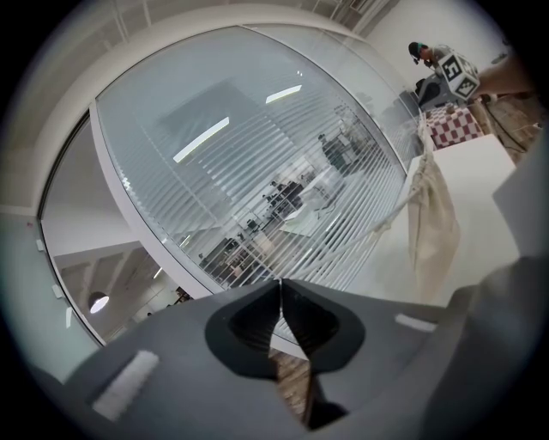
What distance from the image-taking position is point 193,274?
1.004 ft

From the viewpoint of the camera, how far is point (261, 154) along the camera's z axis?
40.0cm

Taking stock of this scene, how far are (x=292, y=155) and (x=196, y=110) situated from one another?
0.386m

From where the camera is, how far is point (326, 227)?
1.425ft

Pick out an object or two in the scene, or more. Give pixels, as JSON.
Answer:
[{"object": "bag", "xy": [431, 214]}]

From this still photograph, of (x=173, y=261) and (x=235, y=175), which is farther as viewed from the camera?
(x=235, y=175)

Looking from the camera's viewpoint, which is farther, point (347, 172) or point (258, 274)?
point (347, 172)

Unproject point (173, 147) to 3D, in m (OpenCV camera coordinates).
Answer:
(-0.324, -0.228, 0.323)

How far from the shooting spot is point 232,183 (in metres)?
0.375

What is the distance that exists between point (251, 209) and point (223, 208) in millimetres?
84

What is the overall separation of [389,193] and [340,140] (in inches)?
13.83

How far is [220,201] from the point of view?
1.194 feet

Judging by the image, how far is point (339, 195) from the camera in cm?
45.7

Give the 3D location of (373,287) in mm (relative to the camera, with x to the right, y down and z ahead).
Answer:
(294, 206, 304)

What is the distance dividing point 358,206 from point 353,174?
0.136 metres

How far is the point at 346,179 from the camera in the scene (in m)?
0.469

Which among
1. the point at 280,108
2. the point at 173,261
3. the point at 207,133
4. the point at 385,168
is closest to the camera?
the point at 173,261

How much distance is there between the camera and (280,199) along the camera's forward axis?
0.409m
